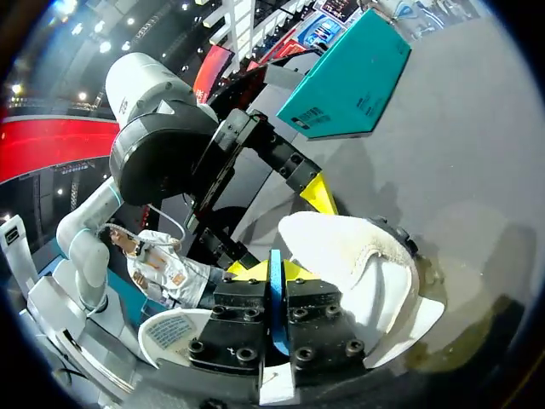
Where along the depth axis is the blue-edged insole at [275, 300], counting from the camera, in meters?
Maybe 0.082 m.

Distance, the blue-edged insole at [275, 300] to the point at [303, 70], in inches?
Around 115.4 in, point to point.

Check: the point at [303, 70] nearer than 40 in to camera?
no

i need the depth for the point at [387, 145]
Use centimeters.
It's about 21.3 cm away.

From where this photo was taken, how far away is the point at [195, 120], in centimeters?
I'd estimate 13.0 cm.

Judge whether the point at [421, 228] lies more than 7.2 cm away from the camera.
yes

